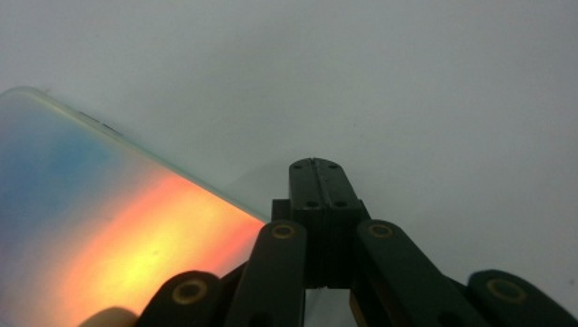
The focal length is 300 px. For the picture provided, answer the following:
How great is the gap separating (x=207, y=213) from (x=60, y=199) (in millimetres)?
65

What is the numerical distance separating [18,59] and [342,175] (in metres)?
0.17

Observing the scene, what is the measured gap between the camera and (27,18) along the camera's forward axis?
15.1 centimetres

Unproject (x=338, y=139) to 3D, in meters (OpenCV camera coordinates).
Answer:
(0.022, -0.010, 0.127)

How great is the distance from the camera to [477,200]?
117 millimetres

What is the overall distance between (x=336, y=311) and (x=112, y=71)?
0.466 feet

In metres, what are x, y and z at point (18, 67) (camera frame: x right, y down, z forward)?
(-0.131, -0.046, 0.142)

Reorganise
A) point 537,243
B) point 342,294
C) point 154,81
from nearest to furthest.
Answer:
point 342,294 → point 537,243 → point 154,81

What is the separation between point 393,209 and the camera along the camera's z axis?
11.7cm

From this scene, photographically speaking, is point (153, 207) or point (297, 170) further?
point (153, 207)

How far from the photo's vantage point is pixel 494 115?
0.419 ft

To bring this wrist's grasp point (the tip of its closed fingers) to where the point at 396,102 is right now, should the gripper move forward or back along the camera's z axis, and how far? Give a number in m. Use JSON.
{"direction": "forward", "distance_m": 0.018}

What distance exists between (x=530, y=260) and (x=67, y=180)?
0.19 m

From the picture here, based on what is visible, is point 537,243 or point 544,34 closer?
point 537,243

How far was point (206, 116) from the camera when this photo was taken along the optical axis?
132 mm

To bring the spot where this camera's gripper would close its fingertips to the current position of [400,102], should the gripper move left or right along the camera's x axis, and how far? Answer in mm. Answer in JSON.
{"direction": "right", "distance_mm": 39}

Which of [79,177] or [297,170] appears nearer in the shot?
[297,170]

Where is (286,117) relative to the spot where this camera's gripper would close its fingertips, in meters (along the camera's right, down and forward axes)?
(-0.011, -0.027, 0.018)

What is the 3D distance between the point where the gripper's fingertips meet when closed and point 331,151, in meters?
0.02

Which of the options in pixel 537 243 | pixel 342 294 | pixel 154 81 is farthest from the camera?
pixel 154 81

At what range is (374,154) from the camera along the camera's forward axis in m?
0.12

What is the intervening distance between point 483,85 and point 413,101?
0.03m

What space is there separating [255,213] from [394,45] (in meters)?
0.10

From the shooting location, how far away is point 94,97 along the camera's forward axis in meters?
0.14

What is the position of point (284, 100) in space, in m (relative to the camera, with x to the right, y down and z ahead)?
(-0.002, -0.028, 0.133)

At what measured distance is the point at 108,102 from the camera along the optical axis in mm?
135

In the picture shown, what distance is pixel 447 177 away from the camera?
120 mm
